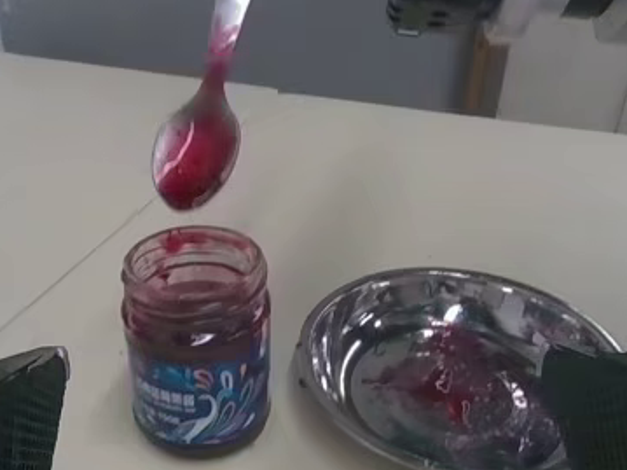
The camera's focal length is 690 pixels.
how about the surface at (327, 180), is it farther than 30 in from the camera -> no
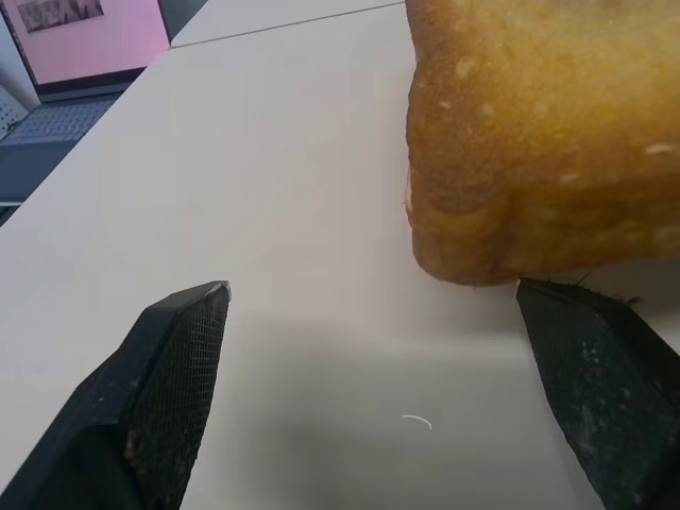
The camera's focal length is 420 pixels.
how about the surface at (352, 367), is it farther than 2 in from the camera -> yes
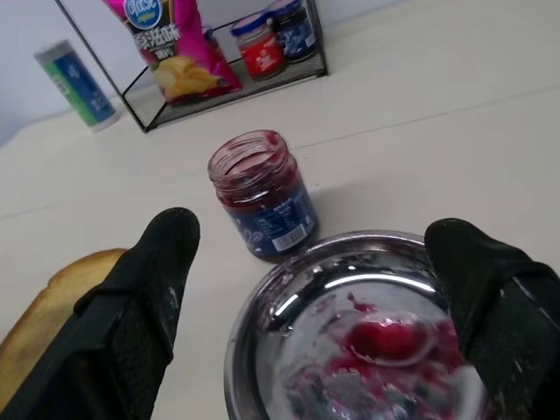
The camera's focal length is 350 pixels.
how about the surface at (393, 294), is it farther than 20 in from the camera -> no
